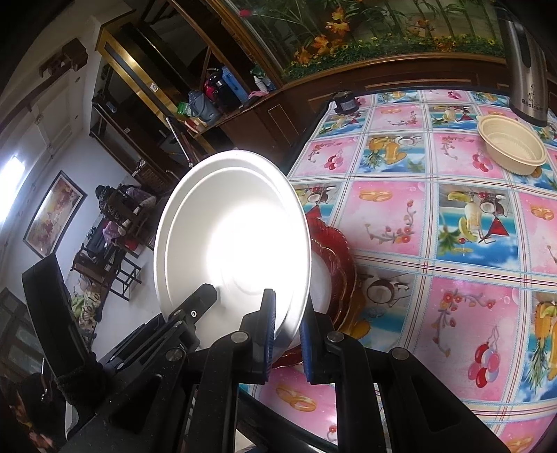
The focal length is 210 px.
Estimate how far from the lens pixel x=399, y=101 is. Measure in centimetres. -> 41.6
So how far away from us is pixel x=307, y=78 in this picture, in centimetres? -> 105.5
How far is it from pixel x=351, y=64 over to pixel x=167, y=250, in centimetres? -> 131.2
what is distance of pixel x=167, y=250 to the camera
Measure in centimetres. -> 17.3
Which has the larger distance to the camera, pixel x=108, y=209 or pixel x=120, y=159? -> pixel x=120, y=159
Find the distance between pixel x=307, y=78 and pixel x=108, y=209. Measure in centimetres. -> 267.6
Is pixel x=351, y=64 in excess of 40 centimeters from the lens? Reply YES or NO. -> YES.
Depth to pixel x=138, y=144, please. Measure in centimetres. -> 268.2
